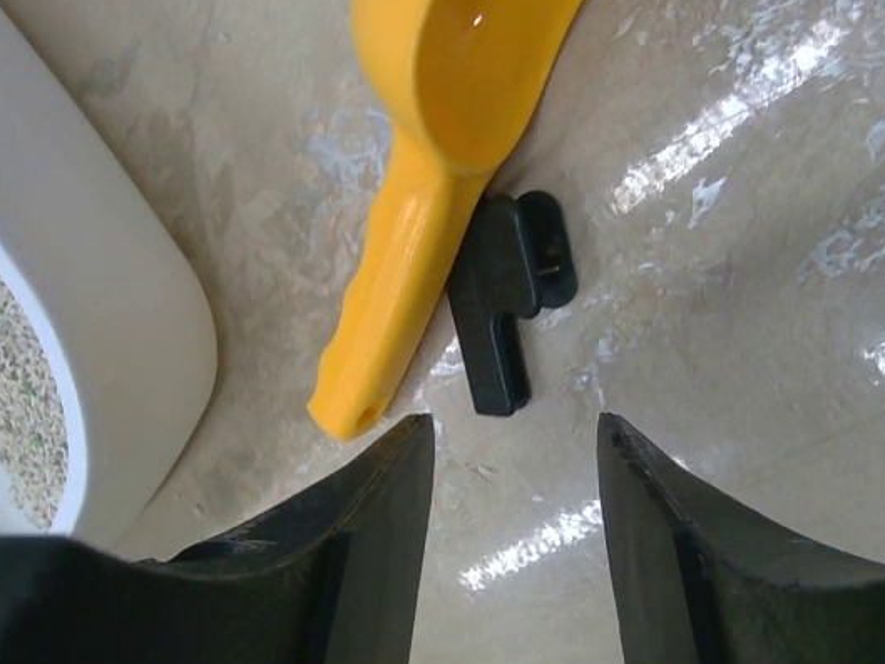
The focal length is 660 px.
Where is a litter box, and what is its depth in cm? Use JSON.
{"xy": [112, 301], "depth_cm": 21.0}
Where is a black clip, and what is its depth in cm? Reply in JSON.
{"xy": [514, 271], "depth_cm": 19.3}
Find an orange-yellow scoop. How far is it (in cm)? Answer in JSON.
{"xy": [462, 20], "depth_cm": 15.3}
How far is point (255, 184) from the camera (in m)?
0.244
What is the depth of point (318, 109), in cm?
22.6
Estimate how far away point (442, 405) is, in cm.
23.6
